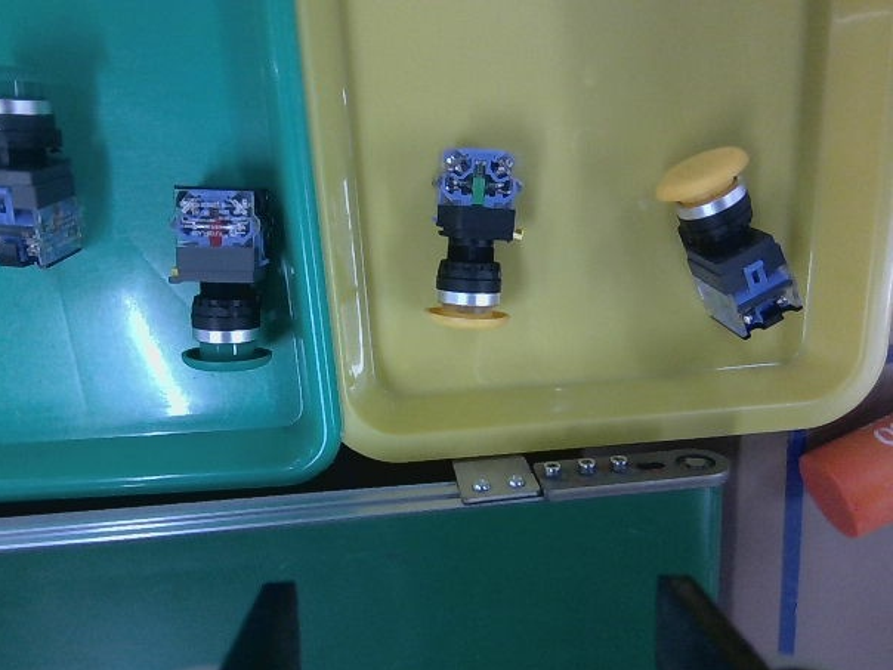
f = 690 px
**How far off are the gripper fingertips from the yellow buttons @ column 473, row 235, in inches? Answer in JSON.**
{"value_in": 6.5}

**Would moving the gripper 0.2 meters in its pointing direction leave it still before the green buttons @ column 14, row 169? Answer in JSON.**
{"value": false}

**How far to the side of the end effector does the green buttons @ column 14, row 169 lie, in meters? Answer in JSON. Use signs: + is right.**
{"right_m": -0.171}

